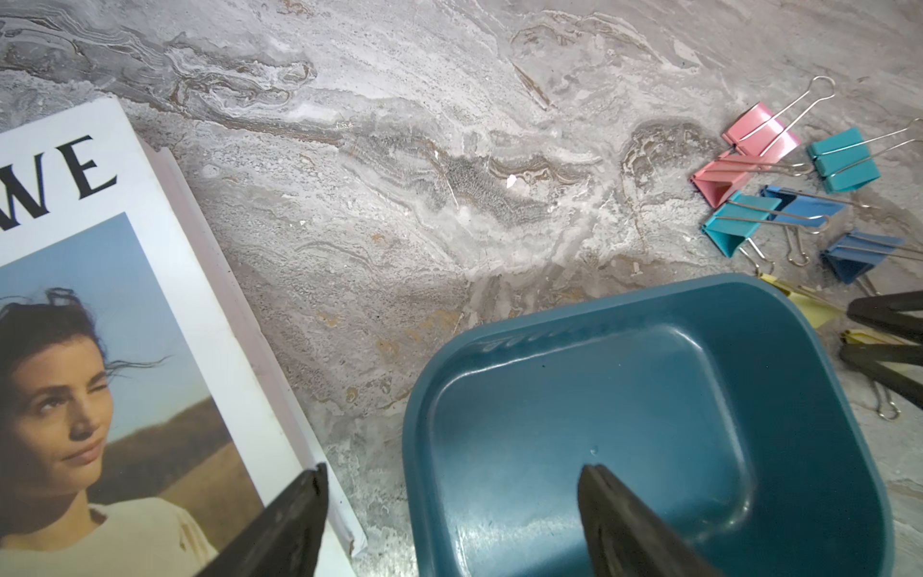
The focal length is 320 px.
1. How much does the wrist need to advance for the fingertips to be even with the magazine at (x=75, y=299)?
68 mm
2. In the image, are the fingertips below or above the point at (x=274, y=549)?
above
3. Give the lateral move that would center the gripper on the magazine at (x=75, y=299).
175 mm left
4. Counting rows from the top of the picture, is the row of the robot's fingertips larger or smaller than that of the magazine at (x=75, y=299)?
larger
